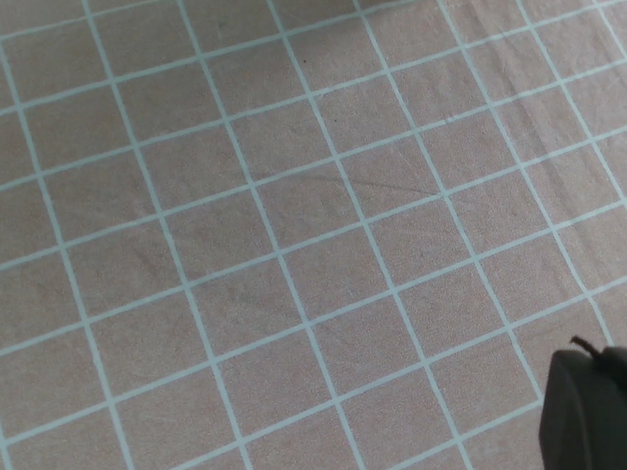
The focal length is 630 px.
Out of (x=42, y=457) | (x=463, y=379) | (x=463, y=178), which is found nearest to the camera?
(x=42, y=457)

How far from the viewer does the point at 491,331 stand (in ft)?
1.057

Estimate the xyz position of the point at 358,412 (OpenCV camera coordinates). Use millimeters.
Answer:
(22, 86, 305)

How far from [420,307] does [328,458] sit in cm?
8.7

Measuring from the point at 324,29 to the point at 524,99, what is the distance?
0.123 meters

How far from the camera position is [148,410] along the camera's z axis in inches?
11.72

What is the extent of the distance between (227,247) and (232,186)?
3.3 cm

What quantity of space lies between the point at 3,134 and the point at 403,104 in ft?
0.688

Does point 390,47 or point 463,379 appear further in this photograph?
point 390,47

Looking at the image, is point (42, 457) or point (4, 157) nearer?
point (42, 457)

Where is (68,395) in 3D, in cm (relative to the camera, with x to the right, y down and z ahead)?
(-11.2, 7.4, 29.7)

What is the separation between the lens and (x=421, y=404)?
0.309 metres

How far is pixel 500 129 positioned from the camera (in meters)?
0.356

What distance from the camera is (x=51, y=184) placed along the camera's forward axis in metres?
0.324

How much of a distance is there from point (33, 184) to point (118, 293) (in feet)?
0.232

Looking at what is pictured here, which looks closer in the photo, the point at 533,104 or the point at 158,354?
the point at 158,354

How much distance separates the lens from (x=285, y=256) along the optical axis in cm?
32.4

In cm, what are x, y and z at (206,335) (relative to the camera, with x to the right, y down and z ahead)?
(-5.2, 4.9, 30.9)

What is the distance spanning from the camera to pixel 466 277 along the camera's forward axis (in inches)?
12.96

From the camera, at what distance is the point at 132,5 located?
1.172ft

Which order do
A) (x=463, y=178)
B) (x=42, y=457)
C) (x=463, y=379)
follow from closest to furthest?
1. (x=42, y=457)
2. (x=463, y=379)
3. (x=463, y=178)

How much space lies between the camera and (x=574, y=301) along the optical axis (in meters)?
0.331

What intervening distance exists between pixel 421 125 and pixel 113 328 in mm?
194
